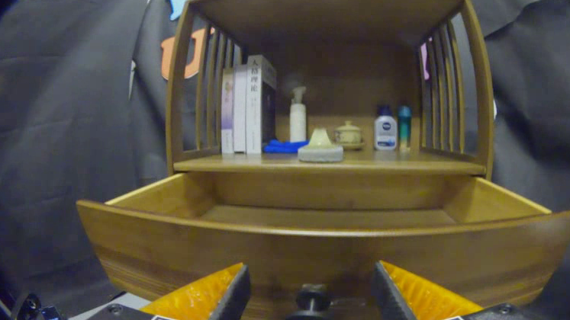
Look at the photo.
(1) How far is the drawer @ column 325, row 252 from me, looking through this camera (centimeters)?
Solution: 13.8 centimeters
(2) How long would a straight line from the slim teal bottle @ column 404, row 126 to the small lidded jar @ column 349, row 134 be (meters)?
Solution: 0.177 meters
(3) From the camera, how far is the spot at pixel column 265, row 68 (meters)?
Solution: 0.593 meters
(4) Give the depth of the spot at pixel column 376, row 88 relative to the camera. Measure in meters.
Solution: 0.650 meters
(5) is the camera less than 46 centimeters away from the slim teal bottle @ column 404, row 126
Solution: no
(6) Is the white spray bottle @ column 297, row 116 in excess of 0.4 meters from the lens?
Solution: yes
